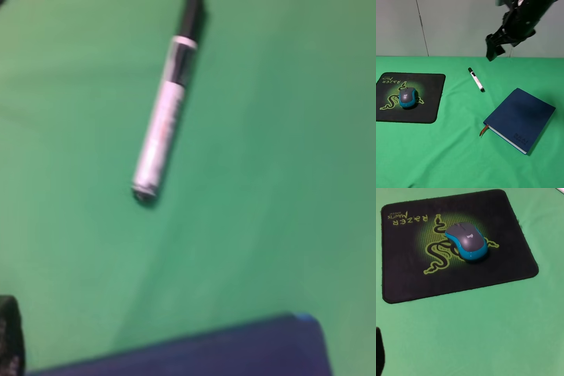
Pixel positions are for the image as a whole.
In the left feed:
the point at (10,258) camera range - 30.5 cm
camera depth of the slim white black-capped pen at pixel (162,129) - 31.5 cm
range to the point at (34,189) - 31.2 cm
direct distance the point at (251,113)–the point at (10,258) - 18.6 cm
